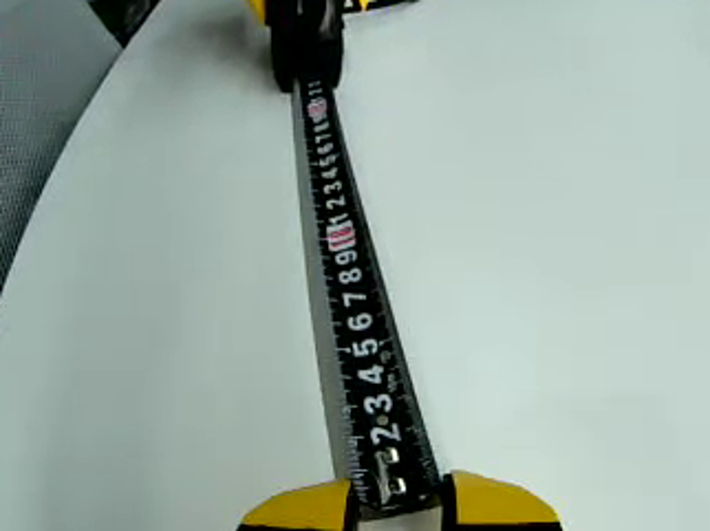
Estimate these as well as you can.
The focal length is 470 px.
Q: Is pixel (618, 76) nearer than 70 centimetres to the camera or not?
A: yes
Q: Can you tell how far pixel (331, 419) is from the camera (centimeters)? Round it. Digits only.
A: 14
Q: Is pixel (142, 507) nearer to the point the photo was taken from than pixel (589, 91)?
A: yes
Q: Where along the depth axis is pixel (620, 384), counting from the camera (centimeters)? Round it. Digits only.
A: 15
